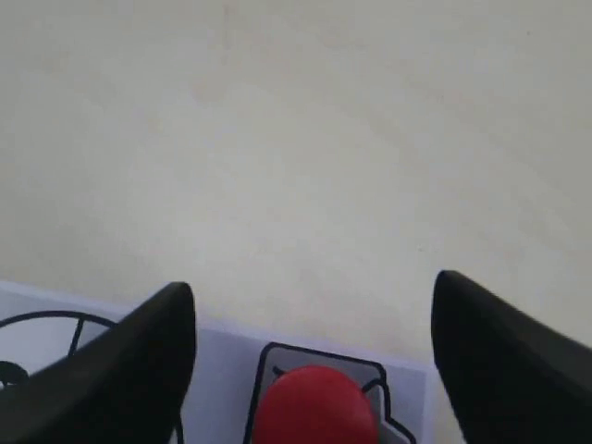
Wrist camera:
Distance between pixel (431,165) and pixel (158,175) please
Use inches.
5.0 in
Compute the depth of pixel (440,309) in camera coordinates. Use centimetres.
11.3 cm
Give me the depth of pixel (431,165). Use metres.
0.213 m
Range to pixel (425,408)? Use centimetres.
17.7 cm
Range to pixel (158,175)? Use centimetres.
21.4 cm
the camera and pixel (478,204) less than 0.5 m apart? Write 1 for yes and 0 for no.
1
